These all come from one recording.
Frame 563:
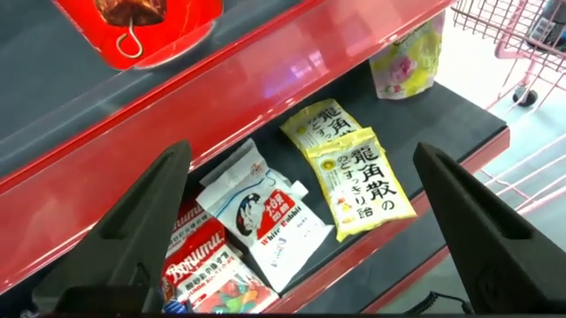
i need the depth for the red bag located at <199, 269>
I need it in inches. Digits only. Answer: 18.9
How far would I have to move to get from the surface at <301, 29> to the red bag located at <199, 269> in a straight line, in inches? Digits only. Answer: 17.3
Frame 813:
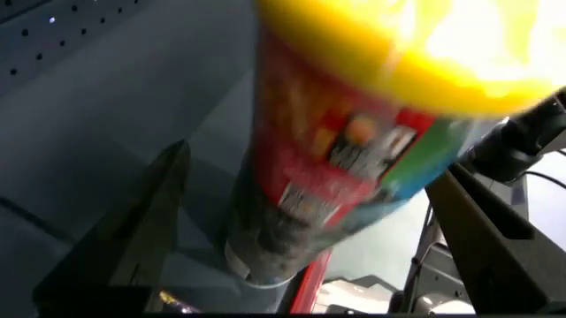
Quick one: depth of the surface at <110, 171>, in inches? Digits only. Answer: 9.2
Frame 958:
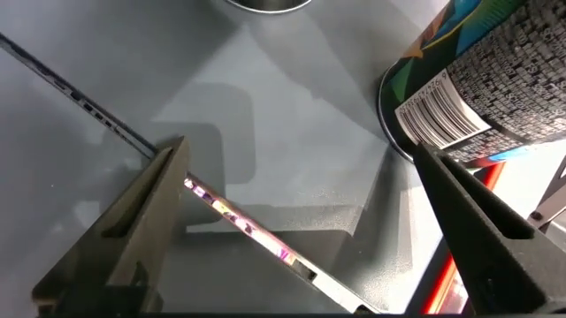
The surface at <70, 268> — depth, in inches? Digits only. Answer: 2.8
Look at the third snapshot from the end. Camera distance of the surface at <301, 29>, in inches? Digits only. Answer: 5.6
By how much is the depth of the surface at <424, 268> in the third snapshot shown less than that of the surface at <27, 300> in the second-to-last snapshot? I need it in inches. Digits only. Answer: 2.1
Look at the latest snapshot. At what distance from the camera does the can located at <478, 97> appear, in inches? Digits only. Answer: 3.7
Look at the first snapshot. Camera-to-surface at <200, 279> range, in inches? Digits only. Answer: 18.8
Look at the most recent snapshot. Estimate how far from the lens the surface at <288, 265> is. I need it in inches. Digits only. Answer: 4.8
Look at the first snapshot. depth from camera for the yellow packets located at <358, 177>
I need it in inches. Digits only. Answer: 20.5
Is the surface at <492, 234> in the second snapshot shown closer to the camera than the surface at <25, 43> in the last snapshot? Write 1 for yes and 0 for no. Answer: 1
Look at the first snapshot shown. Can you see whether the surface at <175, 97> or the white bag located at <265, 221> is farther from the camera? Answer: white bag located at <265, 221>
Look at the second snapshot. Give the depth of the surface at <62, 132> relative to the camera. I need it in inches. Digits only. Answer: 9.6
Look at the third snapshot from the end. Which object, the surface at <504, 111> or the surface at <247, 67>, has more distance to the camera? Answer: surface at <504, 111>
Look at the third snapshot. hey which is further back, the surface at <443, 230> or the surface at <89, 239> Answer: surface at <443, 230>
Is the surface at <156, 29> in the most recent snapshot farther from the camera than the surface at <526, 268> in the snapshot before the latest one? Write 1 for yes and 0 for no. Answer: 1
